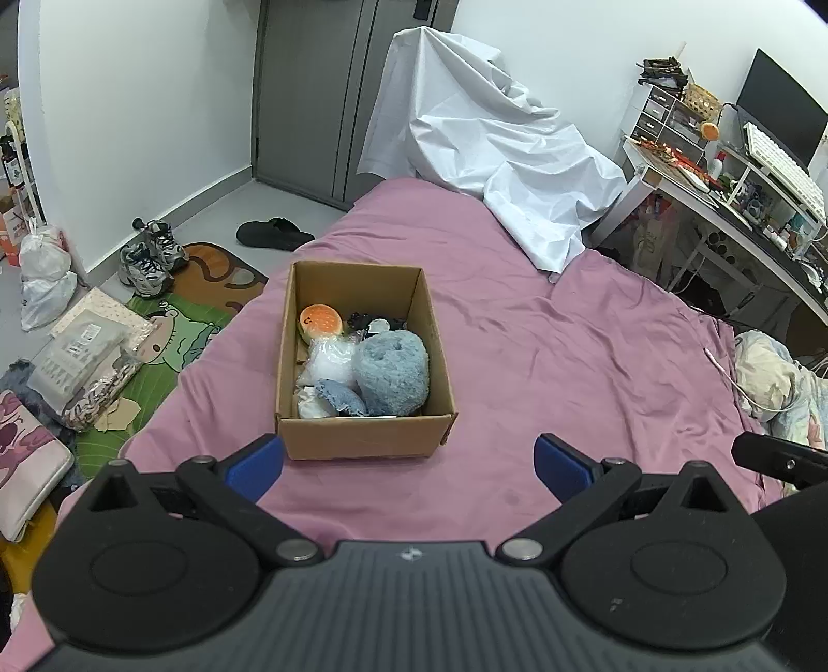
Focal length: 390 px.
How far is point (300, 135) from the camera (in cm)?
136.2
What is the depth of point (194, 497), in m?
0.074
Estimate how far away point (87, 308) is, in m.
0.898
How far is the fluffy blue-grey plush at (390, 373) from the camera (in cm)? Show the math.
Actual span ~ 7.2 cm
Edge pixels: (355, 375), (428, 371)
Span in pixels = sqrt((428 - 355)**2 + (375 - 371)**2) = 73 px
Depth = focal length * actual span / span in pixels = 390 * 7.2 / 73 = 38.5 cm
